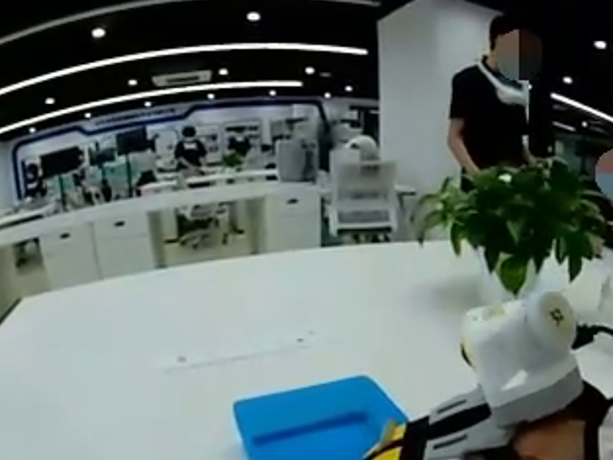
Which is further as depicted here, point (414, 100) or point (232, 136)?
point (232, 136)

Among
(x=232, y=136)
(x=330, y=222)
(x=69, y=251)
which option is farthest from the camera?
(x=232, y=136)

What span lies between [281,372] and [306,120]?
5608 millimetres

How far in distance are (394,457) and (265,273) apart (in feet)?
2.629

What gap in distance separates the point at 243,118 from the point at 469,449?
603.5 centimetres

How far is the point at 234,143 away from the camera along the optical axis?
5.876 meters

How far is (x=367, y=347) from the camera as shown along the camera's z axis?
640 millimetres

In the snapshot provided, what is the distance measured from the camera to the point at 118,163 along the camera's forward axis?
5.418 meters

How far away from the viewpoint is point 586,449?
198mm

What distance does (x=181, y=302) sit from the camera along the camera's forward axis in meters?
0.869

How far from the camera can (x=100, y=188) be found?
570.2cm

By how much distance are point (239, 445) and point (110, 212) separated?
2.660 m

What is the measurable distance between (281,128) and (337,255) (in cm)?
507.0

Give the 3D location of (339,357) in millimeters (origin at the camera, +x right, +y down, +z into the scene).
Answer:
(52, 194, 613)

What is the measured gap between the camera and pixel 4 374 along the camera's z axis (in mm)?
577

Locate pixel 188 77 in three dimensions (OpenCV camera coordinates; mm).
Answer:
(-1638, -2339, 5653)

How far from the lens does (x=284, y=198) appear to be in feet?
9.558

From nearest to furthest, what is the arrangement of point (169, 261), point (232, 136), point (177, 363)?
point (177, 363) < point (169, 261) < point (232, 136)

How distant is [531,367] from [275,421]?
311 millimetres

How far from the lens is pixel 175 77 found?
18.423ft

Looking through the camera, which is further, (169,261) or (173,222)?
(173,222)

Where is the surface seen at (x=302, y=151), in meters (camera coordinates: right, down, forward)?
(-0.032, -0.696, 3.607)

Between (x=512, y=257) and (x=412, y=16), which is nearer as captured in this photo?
(x=512, y=257)
